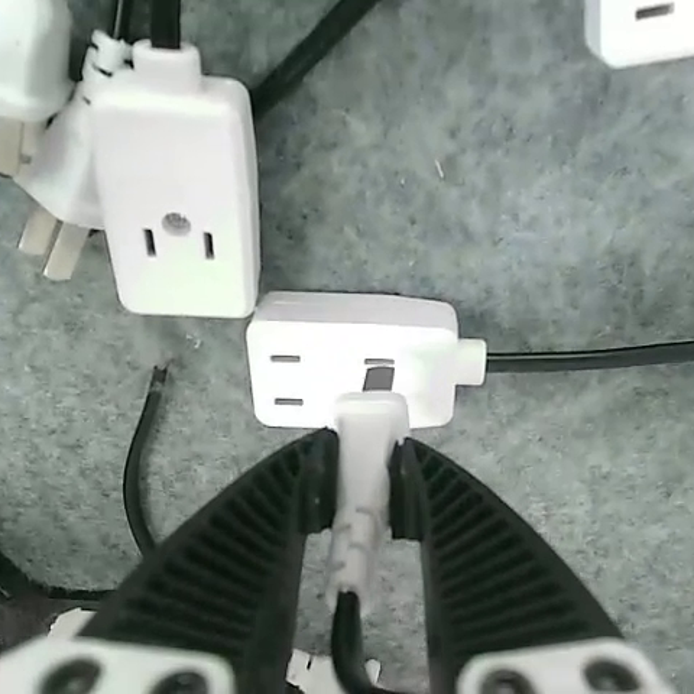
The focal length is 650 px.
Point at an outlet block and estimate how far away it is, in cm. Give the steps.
Pixel: (301, 354)
Edges: (247, 360), (486, 360)
Span in pixels = 486 - 247 = 239 px
True span ≈ 5.7 cm
Depth = focal length × true span / span in pixels = 650 × 5.7 / 239 = 15.5 cm
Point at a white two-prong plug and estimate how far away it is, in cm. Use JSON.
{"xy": [369, 417], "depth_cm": 13.3}
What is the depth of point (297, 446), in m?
0.121
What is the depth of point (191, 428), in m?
0.185
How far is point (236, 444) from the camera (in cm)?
18.7
